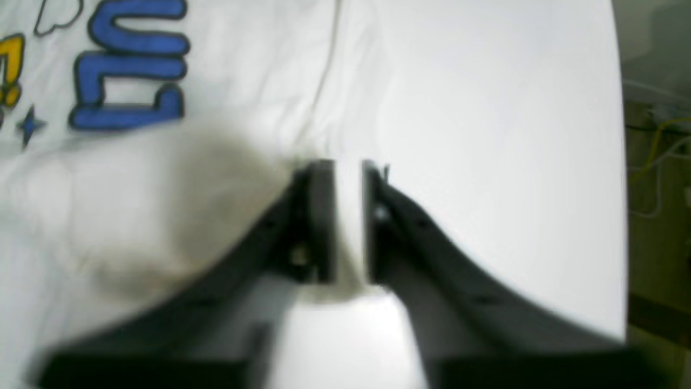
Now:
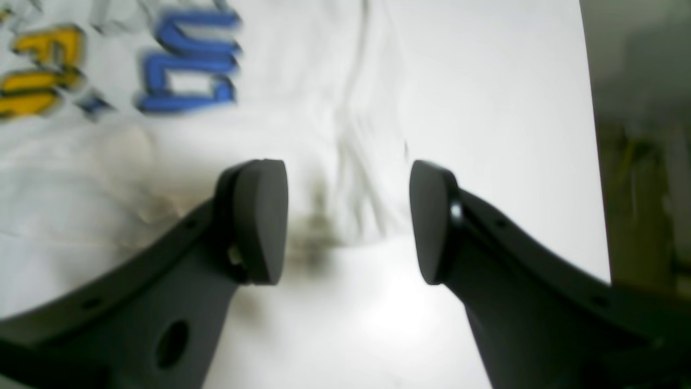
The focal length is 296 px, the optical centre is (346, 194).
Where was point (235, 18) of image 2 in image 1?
[185, 11]
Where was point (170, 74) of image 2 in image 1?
[109, 83]
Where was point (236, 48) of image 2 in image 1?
[186, 48]
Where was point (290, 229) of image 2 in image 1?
hidden
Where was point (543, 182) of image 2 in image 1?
[544, 206]
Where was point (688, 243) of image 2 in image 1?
out of view
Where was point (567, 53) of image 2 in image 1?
[581, 48]
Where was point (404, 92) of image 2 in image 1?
[382, 101]
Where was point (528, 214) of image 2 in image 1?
[524, 245]
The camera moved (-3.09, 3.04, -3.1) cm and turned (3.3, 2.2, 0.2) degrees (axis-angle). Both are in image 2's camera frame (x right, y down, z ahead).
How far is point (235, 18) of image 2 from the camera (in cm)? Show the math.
Match in image 1: (185, 11)
Lens distortion: small
Corrected for the turn = (185, 11) rotated by (-3.3, -2.2, -0.2) degrees = (175, 31)
Disparity in x = 175 − 235 = -60 px
Pixels from centre = 175 − 346 = -171 px
Depth = (focal length × move right − pixels from centre × move ahead) ÷ disparity = (296 × (-3.09) − (-171) × (-3.1)) ÷ (-60) = (-914.64 − 530.1) ÷ (-60) = -1444.74 ÷ (-60) = 24.1 cm
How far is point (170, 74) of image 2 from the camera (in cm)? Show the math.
Match in image 1: (109, 83)
Lens distortion: small
Corrected for the turn = (109, 83) rotated by (-3.3, -2.2, -0.2) degrees = (94, 100)
Disparity in x = 94 − 170 = -76 px
Pixels from centre = 94 − 346 = -252 px
Depth = (focal length × move right − pixels from centre × move ahead) ÷ disparity = (296 × (-3.09) − (-252) × (-3.1)) ÷ (-76) = (-914.64 − 781.2) ÷ (-76) = -1695.84 ÷ (-76) = 22.3 cm
